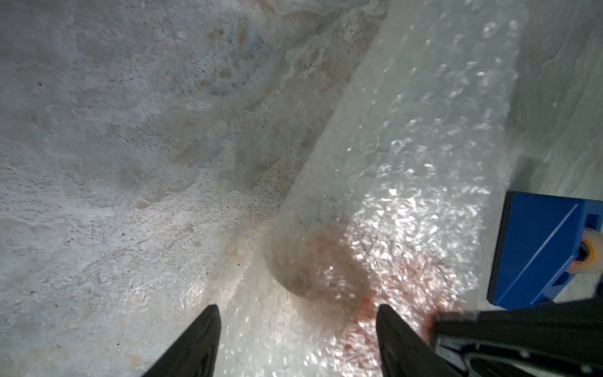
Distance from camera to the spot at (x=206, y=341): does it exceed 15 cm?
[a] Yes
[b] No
b

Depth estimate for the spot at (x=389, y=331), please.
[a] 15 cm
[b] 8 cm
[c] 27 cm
b

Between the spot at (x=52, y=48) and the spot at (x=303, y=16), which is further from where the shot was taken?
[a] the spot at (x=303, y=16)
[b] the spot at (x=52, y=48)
a

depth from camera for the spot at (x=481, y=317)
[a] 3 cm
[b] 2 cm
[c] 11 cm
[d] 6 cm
c

